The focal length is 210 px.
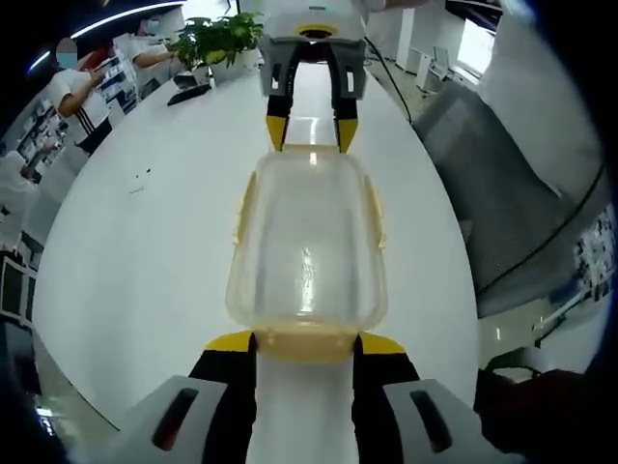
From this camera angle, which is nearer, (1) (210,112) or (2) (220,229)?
(2) (220,229)

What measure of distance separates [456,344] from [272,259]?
0.259 meters

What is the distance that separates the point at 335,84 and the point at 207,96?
23.37 inches

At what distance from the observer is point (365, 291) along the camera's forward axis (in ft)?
0.656

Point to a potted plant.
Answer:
[214,41]

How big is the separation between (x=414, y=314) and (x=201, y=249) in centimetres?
28.1

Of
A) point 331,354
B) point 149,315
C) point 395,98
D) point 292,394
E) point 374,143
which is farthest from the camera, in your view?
point 395,98

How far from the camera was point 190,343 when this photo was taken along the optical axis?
191mm

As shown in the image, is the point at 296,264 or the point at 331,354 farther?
the point at 296,264

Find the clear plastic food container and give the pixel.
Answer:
(307, 256)

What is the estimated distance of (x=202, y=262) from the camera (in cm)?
23.8

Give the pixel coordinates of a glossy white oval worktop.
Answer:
[126,251]

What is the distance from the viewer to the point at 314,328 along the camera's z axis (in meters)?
0.112

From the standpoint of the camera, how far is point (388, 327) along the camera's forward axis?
0.203m

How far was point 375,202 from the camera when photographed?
0.164 meters

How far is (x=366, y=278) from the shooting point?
0.206 m

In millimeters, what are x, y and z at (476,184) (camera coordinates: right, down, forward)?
(315, -102, 268)

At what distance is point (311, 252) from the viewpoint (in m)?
0.221

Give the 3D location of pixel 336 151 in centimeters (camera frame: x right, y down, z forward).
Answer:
(3.3, -9.4, 20.3)

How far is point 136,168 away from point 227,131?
0.806 ft
